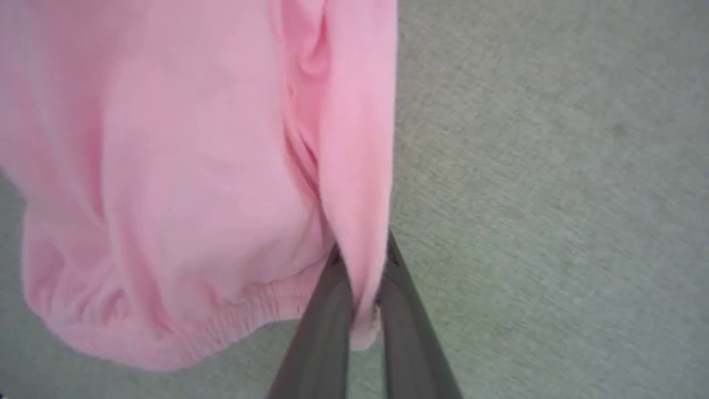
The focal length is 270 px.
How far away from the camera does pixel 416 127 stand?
105 mm

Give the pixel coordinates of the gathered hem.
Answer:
(221, 327)

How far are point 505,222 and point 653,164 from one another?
0.070 m

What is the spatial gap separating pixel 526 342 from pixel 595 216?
0.189 ft

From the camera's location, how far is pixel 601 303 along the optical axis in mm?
108

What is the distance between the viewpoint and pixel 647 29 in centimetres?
11.1

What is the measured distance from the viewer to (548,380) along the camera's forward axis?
10.8 centimetres

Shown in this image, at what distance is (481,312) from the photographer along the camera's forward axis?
10.7 cm

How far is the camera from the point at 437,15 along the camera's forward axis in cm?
10.6

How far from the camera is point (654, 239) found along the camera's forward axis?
0.109 m

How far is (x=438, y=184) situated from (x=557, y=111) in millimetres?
57

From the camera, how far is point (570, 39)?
109mm

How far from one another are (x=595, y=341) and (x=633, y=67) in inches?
4.54

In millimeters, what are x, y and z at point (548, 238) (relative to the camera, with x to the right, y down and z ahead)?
(77, 16, 107)

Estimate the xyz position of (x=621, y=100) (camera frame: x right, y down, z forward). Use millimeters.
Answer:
(110, -41, 109)
